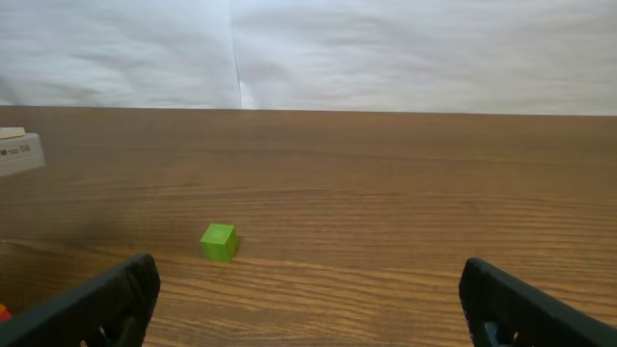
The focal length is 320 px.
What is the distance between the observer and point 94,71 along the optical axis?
0.656m

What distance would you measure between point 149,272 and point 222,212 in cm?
29.9

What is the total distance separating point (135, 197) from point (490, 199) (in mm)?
456

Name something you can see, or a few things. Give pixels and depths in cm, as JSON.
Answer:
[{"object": "green cube", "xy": [219, 242], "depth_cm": 31.3}, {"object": "white backdrop", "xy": [387, 48], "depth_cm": 55.6}]

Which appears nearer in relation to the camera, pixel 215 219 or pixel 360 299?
pixel 360 299

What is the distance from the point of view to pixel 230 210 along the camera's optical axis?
389 millimetres

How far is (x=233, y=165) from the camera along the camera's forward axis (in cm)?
47.7

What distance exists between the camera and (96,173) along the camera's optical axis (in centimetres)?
46.8

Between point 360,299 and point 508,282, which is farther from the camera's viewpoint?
point 360,299

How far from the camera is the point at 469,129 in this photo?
0.548m

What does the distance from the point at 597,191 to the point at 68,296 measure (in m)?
0.531

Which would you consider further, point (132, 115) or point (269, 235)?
point (132, 115)

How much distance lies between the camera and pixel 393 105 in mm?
615

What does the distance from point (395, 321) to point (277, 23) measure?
1.657 ft

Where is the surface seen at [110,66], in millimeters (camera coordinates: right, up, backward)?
(-406, 227, -646)

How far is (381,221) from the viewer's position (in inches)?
14.35

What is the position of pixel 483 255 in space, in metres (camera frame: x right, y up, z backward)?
(0.177, -0.079, -0.315)

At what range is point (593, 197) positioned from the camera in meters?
0.386
